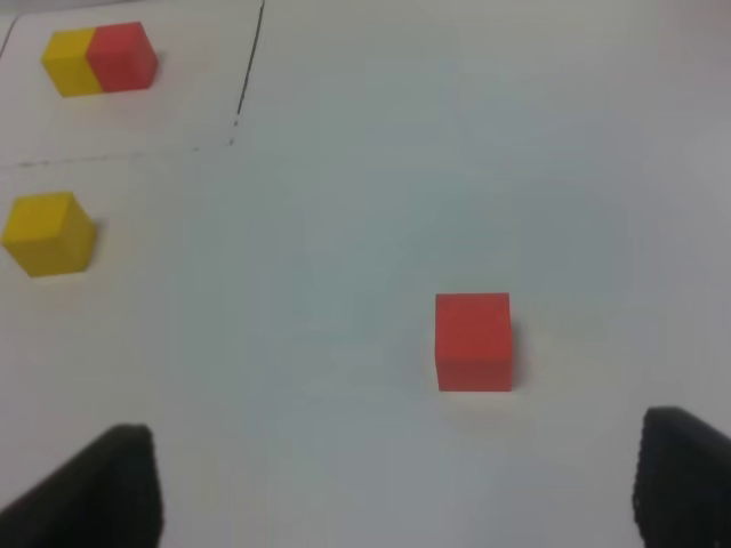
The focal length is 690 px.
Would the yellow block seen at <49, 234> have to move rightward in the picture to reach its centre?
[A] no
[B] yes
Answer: B
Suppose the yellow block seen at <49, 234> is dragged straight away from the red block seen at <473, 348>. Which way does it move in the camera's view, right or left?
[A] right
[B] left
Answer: B
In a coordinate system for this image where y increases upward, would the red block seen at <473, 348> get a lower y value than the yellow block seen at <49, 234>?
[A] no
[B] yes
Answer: B
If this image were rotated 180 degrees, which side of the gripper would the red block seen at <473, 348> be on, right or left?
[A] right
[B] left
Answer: B
